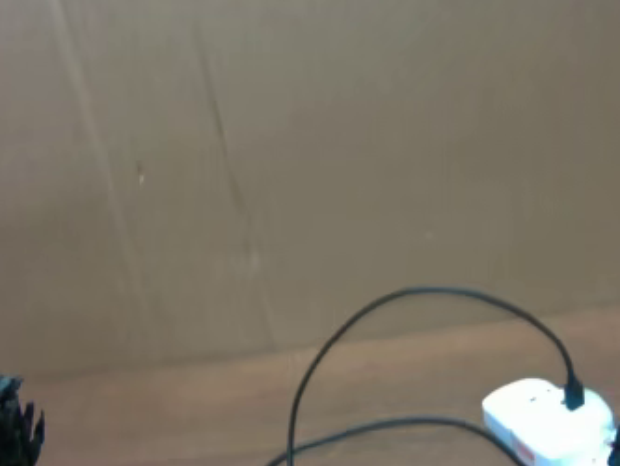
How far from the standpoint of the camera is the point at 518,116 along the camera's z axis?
58.8cm

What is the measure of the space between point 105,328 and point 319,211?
0.298 metres

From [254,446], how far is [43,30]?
0.462 meters

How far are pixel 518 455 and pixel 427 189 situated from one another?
0.911 ft

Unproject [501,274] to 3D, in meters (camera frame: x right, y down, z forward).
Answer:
(0.209, 0.045, 0.651)

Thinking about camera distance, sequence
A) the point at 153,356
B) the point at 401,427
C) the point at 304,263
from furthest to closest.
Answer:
1. the point at 153,356
2. the point at 304,263
3. the point at 401,427

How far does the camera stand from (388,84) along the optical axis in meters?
0.594

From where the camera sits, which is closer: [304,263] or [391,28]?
[391,28]

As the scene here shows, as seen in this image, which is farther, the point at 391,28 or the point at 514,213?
the point at 514,213

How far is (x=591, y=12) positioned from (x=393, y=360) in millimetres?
397

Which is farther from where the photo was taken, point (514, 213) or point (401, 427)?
point (514, 213)

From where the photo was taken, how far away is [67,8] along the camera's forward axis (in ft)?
1.994

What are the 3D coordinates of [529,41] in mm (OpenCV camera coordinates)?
(212, -184, 561)

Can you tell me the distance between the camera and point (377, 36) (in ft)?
1.896

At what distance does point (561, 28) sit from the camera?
553mm

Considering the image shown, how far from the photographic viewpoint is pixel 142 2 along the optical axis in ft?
1.957

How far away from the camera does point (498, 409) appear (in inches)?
19.71

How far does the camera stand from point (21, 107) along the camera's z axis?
0.652 metres

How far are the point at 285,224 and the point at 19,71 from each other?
32.2 centimetres

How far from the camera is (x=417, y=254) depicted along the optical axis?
0.654 m

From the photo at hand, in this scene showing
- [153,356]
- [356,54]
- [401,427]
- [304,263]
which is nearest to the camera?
[401,427]

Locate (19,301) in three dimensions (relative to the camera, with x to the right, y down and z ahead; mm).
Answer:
(-341, 79, 736)

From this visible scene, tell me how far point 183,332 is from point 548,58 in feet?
1.635
